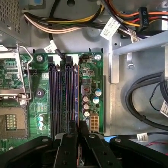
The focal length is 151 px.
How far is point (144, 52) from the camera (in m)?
0.201
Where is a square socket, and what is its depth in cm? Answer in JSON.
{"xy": [11, 123], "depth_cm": 19.2}
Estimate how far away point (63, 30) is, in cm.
18.6
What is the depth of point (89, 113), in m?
0.181
